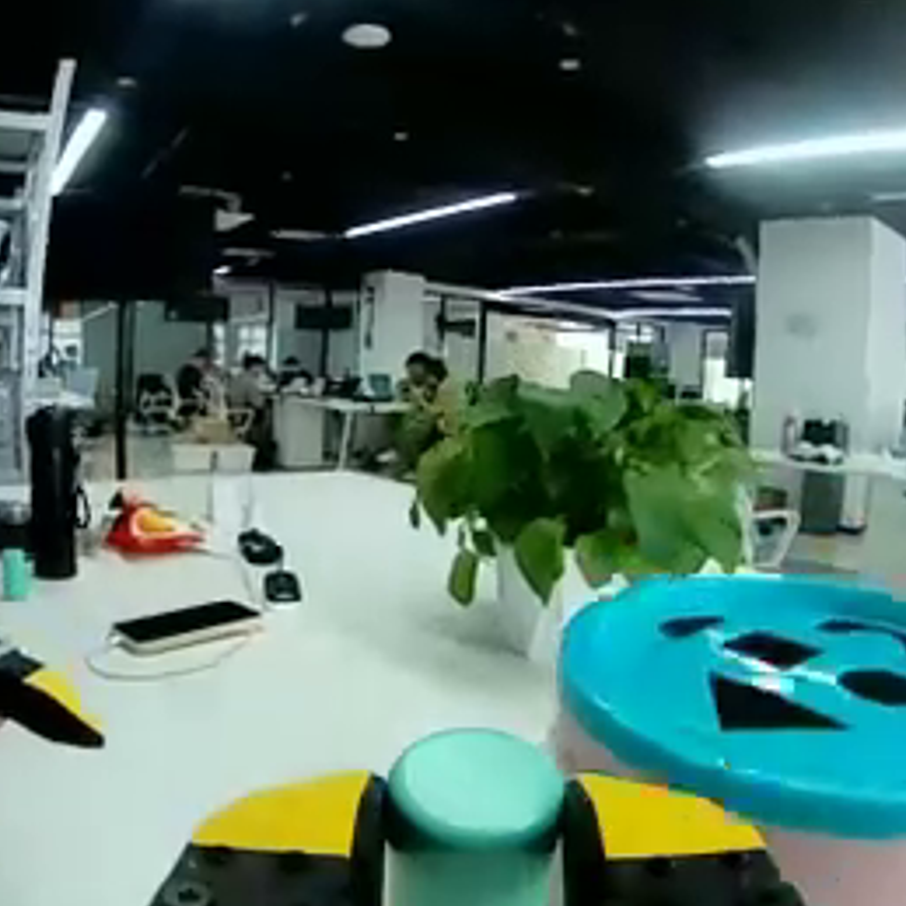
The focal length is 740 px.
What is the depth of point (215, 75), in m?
3.65
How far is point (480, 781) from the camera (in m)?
0.11
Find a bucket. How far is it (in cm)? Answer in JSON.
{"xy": [816, 764], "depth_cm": 16.3}
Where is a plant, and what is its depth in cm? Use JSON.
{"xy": [582, 491], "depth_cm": 67.0}
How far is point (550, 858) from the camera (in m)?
0.11
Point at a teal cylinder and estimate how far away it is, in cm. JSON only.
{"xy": [473, 848], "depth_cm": 10.2}
